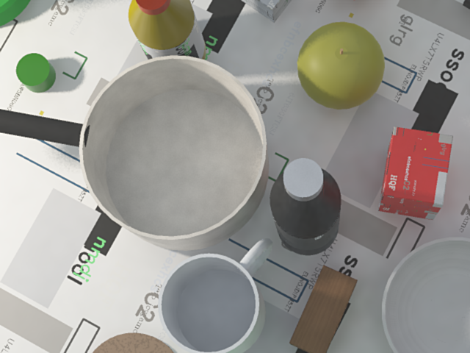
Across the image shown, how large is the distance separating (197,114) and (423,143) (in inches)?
9.21

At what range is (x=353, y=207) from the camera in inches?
39.54

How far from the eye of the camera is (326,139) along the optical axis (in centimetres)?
102.0

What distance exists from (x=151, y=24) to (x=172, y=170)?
0.166 m

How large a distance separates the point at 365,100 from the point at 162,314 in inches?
11.05

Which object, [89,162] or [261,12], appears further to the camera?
[261,12]

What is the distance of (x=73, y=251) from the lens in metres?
1.019

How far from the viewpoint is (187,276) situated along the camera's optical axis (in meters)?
0.968

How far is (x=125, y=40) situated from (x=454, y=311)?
1.382ft

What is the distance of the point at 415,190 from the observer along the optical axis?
3.008 ft

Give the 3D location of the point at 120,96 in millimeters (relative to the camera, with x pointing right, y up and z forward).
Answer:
(-109, 76, 988)

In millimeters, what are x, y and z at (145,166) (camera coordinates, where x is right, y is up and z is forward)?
(-88, 10, 1025)

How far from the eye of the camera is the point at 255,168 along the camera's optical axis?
101.6 centimetres

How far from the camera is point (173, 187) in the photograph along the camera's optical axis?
1019 mm

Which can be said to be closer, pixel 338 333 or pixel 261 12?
pixel 338 333

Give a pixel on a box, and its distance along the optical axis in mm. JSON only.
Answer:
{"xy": [416, 173], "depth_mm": 920}

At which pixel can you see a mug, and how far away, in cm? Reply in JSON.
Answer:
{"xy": [214, 302], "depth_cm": 99.3}

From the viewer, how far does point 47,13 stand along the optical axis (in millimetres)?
1071

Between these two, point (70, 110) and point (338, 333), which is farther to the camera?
point (70, 110)
